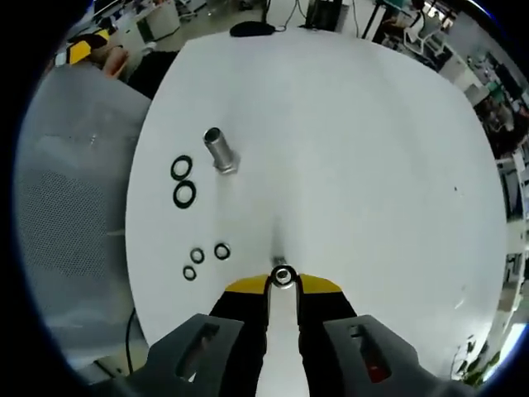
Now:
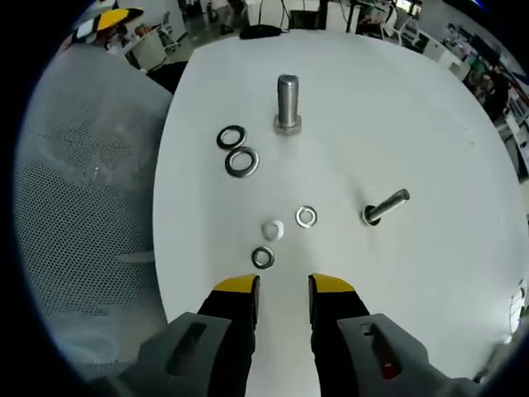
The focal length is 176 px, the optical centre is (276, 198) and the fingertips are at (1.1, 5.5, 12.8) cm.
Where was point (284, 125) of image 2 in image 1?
[220, 167]
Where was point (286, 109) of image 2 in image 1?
[218, 156]
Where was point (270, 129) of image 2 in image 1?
[212, 166]
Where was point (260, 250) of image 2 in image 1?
[189, 268]
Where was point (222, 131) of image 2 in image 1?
[176, 161]
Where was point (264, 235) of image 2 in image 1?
[192, 258]
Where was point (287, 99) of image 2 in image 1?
[215, 151]
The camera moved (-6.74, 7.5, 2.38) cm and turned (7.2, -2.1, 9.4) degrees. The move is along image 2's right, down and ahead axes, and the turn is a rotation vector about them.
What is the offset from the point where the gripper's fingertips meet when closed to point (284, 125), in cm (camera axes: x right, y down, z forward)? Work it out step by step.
Same point in image 1: (220, 167)
Lens distortion: small
Without the rotation = (220, 167) rotated by (-7.2, 2.1, -9.4) degrees = (225, 198)
Shift in y = 198 − 125 = 73 px
Pixels from centre = 198 − 198 = 0 px
Depth = (focal length × move down − pixels from centre × move ahead) / shift = (176 × 7.5 − 0 × 2.38) / 73 = (1320 − 0) / 73 = 1320 / 73 = 18.1 cm
Right of the camera ≈ 0.8 cm
Down from the camera ≈ -8.1 cm
Offset = (right, down, depth) − fingertips = (0.8, -8.1, 18.1) − (1.1, 5.5, 12.8) = (-0.3, -13.6, 5.3) cm
Between the fingers? no
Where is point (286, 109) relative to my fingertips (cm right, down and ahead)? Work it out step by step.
Same point in image 1: (218, 156)
Lens distortion: too large to triangulate
Depth ≈ 15.1 cm
Right of the camera ≈ 0.9 cm
Down from the camera ≈ -8.4 cm
Offset = (right, down, depth) − fingertips = (0.9, -8.4, 15.1) − (1.1, 5.5, 12.8) = (-0.2, -13.9, 2.3) cm
Between the fingers? no
